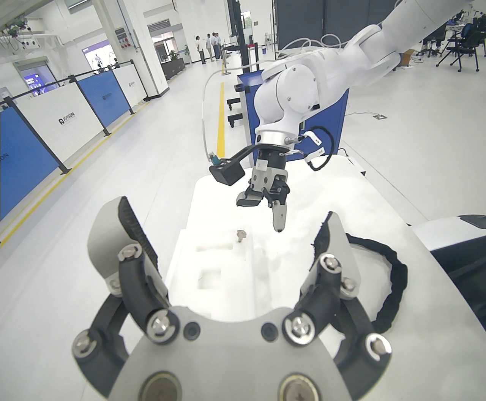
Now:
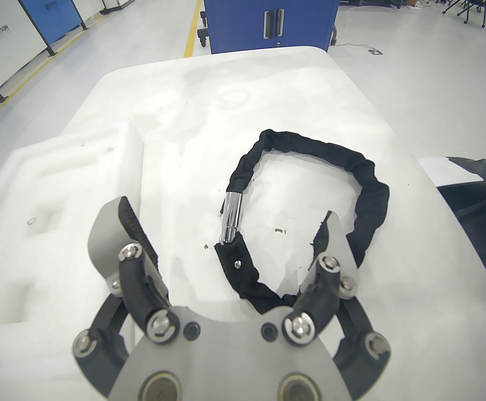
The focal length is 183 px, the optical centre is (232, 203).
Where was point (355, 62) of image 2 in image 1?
[363, 128]
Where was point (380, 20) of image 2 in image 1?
[379, 86]
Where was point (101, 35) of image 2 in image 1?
[147, 119]
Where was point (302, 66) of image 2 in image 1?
[334, 173]
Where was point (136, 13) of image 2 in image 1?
[174, 101]
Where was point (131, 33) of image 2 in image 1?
[172, 118]
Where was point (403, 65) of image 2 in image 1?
[408, 124]
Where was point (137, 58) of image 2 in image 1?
[180, 139]
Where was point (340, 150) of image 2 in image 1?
[375, 243]
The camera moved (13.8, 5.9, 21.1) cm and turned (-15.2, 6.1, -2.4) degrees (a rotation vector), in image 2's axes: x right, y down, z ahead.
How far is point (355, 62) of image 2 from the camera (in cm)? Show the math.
Match in image 1: (363, 128)
Lens distortion: too large to triangulate
Estimated depth ≈ 168.4 cm
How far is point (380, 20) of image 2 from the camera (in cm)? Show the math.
Match in image 1: (379, 86)
Lens distortion: too large to triangulate
Estimated depth ≈ 234.0 cm
